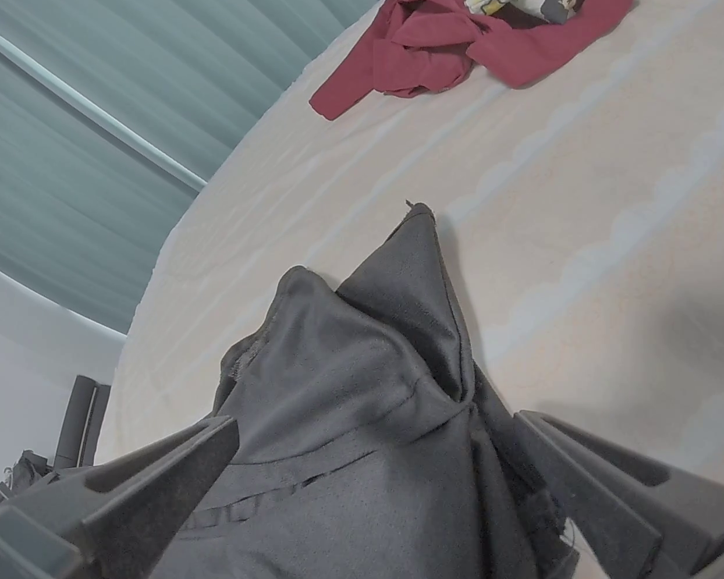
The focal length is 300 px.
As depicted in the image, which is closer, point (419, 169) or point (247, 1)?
point (419, 169)

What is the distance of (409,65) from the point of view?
244mm

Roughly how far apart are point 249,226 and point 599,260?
42.3 centimetres

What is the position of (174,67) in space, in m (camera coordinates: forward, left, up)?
(1.023, 0.864, 0.993)

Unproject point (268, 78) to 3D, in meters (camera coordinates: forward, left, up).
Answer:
(1.180, 0.444, 0.972)

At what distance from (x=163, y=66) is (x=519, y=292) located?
165.2 cm

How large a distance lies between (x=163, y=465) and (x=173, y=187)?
5.844 ft

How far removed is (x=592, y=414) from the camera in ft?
0.29

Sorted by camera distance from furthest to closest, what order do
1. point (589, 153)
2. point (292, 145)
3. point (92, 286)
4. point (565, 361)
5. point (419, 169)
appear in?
point (92, 286)
point (292, 145)
point (419, 169)
point (589, 153)
point (565, 361)

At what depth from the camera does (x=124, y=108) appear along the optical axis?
3.514 feet

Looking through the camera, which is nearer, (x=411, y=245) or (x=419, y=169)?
(x=411, y=245)

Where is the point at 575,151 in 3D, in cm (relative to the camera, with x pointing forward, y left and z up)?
(12.9, -11.4, 7.2)

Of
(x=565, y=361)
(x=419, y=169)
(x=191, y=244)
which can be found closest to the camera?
(x=565, y=361)

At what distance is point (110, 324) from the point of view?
1990 millimetres

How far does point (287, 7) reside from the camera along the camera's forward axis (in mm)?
974

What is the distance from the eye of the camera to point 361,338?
0.15m

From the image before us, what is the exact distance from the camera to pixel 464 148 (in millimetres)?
188

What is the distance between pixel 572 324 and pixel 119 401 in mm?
927

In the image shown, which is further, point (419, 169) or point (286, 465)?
point (419, 169)

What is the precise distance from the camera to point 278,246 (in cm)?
31.8

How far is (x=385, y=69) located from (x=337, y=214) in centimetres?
17.8

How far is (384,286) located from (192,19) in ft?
5.14

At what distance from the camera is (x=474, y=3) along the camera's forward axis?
0.16 meters
